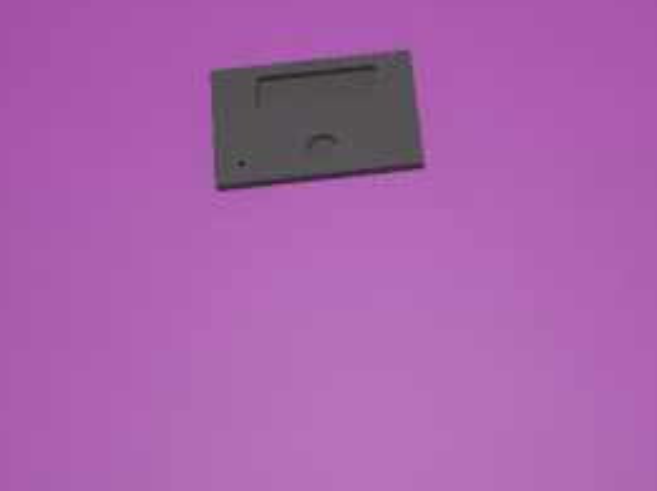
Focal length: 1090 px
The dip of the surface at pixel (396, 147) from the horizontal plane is 0 degrees.
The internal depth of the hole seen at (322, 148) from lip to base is 0.7 cm.
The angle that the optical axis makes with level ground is 70 degrees.
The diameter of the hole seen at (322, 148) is 2.1 cm.
